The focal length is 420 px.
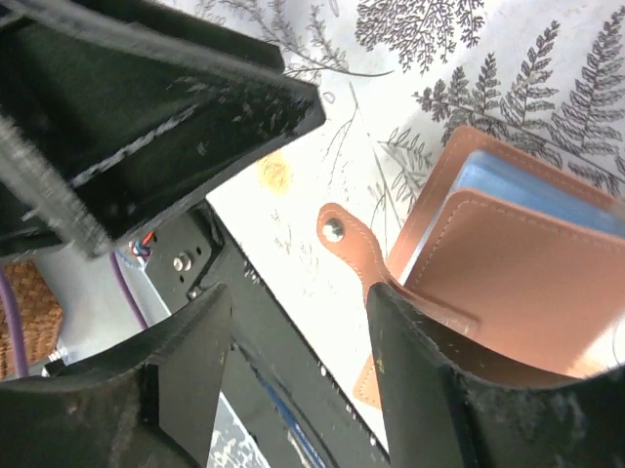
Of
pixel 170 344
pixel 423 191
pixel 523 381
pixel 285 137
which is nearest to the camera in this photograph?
pixel 523 381

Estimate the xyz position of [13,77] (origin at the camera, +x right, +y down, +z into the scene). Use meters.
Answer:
(-0.078, -0.041, 0.107)

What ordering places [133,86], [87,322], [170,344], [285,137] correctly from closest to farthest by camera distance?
[170,344], [133,86], [285,137], [87,322]

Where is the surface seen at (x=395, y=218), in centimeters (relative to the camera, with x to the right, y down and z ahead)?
(3.8, -0.7, 19.9)

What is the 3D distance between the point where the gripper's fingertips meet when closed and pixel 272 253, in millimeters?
113

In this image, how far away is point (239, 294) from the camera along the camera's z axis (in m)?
0.292

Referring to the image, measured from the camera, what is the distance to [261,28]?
0.218 m

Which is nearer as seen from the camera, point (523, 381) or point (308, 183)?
point (523, 381)

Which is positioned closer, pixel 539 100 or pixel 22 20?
pixel 22 20

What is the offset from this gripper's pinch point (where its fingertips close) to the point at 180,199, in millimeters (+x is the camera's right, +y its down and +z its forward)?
(-37, -31, -16)

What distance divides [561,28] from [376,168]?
0.282 feet

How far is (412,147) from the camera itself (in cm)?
18.4

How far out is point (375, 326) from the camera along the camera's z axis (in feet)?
0.446

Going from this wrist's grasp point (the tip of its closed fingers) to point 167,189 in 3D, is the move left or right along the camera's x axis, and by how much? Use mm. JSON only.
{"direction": "left", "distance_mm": 42}

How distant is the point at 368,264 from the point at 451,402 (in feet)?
0.305

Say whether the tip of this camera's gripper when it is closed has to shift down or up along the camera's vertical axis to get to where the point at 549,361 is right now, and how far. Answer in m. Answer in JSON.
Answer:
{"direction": "down", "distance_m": 0.024}

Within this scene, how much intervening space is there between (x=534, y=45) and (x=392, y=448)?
0.138 metres

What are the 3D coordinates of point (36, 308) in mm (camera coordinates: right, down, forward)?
(-354, 96, 527)

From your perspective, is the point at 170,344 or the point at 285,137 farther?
the point at 285,137

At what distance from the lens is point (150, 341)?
0.089 meters

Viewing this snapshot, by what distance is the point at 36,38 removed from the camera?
0.346 feet

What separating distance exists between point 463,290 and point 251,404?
0.750 ft

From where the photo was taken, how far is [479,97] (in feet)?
0.531

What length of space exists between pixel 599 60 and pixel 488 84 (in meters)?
0.034

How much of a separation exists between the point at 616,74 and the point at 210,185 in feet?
0.437

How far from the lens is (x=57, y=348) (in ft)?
2.070

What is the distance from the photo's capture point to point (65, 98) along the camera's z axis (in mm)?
115
